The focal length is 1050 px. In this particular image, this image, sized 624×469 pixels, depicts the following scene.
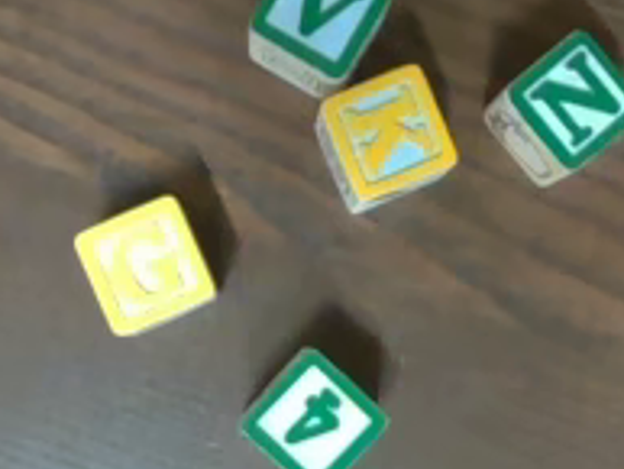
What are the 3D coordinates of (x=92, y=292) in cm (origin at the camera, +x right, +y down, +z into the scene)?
(-6.6, 1.8, 31.4)

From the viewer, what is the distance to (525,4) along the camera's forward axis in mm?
330

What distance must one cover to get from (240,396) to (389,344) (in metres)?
0.05

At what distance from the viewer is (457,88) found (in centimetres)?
32.6

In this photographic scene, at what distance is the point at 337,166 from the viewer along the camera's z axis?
0.31 metres

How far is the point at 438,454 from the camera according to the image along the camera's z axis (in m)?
0.32

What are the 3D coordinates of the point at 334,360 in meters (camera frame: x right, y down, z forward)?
(0.007, 0.038, 0.316)

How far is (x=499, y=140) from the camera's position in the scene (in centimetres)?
32.5

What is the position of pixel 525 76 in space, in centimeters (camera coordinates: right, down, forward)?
(5.9, -4.3, 29.6)

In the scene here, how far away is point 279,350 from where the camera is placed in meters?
0.32

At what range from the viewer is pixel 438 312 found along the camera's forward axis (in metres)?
0.32

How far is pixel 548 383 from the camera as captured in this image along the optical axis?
1.045 ft

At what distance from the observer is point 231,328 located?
0.32 m
